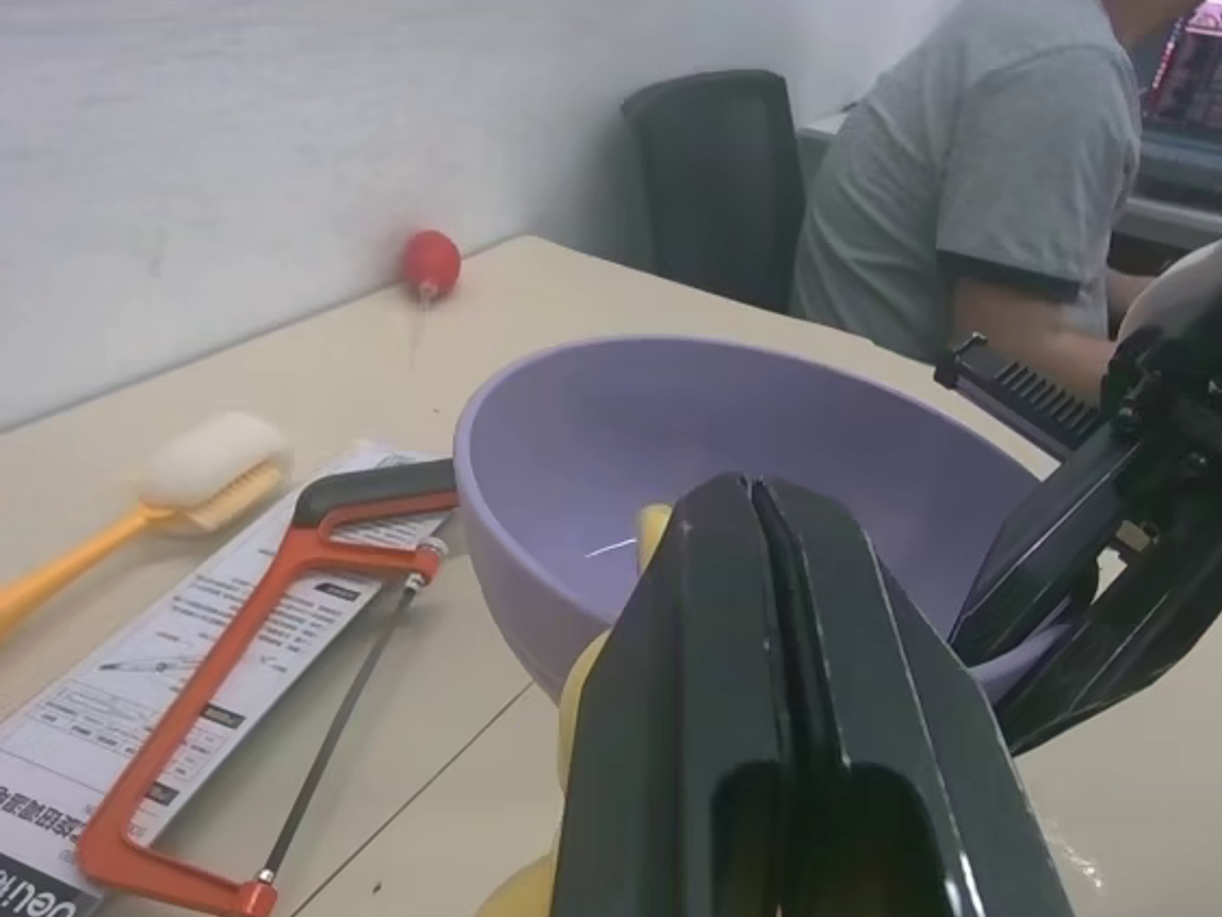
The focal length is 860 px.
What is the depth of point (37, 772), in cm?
30.2
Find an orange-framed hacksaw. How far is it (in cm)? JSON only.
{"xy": [213, 670], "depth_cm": 34.8}
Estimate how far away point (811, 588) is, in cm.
6.9
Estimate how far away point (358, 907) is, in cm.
28.5
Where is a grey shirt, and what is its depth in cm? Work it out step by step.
Location: (986, 148)
Edge pixels: (840, 132), (1130, 187)
Apparent span = sqrt((1130 - 840)^2 + (187 - 132)^2) = 295 px
Real span ≈ 29.0 cm
Depth = focal length * real span / apparent span = 860 * 29.0 / 295 = 84.5 cm
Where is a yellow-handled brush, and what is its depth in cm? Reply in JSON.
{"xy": [152, 499], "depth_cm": 43.6}
